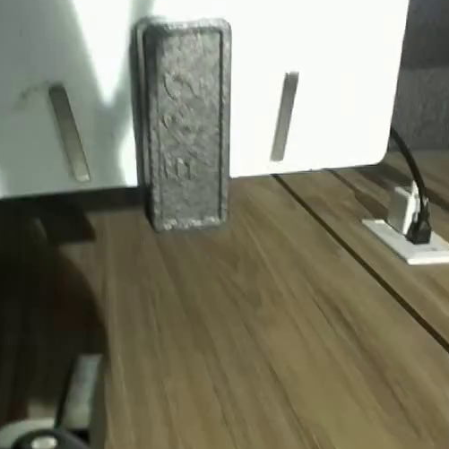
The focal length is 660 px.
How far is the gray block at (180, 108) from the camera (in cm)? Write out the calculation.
Physical span ≈ 12.1 cm
Edge pixels: (180, 21), (180, 229)
Span in pixels = 229 − 21 = 208 px
Depth = focal length × physical span / span in pixels = 660 × 12.1 / 208 = 38.4 cm
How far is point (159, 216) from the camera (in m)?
0.41
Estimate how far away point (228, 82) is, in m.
0.38
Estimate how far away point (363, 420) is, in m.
0.56
